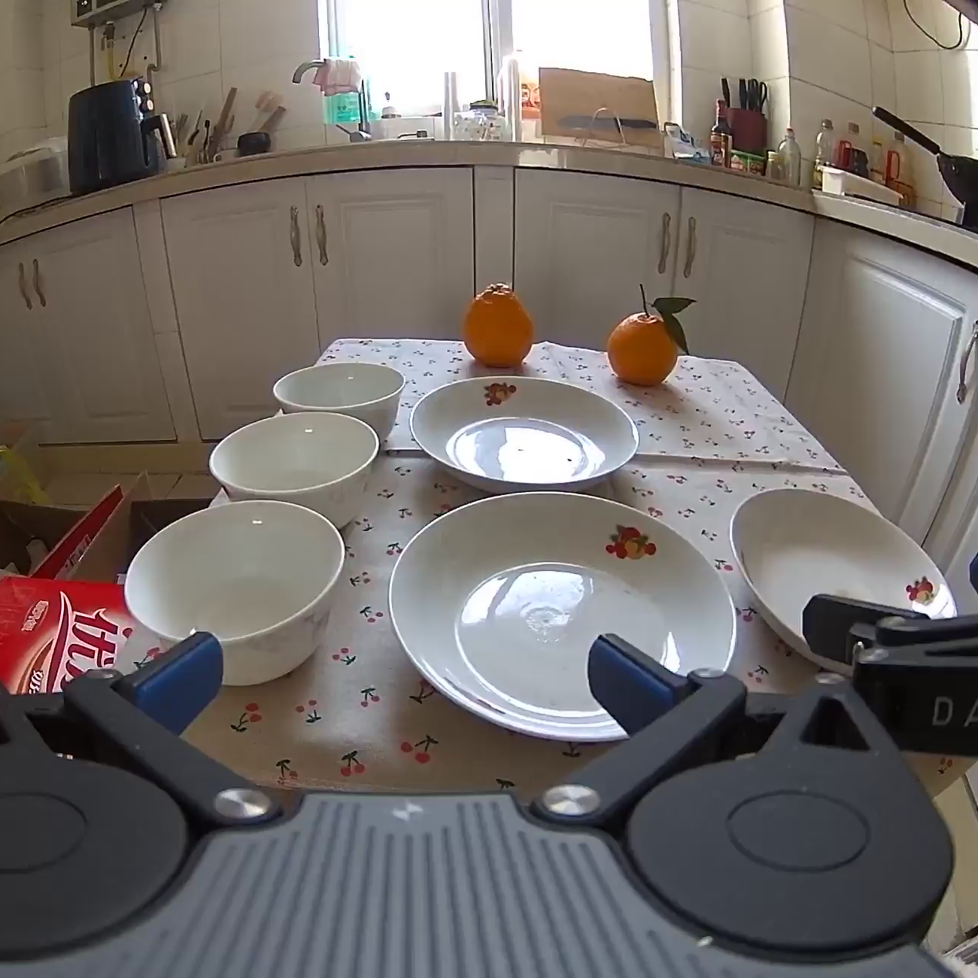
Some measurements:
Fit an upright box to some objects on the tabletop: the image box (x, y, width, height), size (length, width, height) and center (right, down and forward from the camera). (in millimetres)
white bowl: [125, 501, 220, 184], [112, 98, 55], [-123, 55, 265] mm

